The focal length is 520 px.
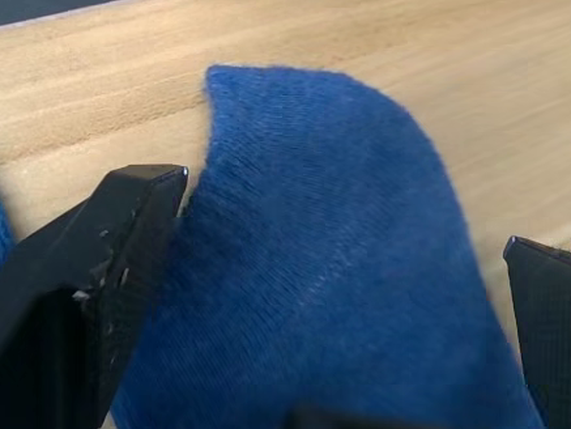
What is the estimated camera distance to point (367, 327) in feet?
0.345

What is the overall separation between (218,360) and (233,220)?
2.8cm

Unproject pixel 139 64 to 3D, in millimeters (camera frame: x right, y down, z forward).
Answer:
(-37, -38, 132)

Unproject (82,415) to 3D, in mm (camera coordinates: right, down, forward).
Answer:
(-26, 26, 70)

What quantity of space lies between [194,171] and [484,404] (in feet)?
0.266

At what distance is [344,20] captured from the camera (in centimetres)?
15.5

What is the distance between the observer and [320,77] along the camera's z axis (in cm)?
12.7

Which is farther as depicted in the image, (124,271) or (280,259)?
(280,259)

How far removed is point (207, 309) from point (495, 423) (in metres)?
0.063

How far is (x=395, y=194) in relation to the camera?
0.116 meters

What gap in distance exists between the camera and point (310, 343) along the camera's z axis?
0.101 meters

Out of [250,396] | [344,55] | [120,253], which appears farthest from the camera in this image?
[344,55]

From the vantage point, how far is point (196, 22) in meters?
0.142

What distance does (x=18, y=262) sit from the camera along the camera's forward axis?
0.066m

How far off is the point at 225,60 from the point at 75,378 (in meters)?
0.093

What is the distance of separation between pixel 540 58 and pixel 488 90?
0.030 m

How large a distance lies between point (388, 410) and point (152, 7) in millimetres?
118

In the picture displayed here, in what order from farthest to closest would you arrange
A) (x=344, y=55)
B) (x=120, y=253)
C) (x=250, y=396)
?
(x=344, y=55) > (x=250, y=396) > (x=120, y=253)

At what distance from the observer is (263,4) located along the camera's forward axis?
0.492ft

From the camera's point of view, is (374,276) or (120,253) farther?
(374,276)

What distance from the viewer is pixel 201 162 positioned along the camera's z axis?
0.123 metres

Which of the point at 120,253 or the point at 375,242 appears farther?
the point at 375,242

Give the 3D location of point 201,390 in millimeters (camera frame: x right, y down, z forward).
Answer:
(-15, 31, 94)
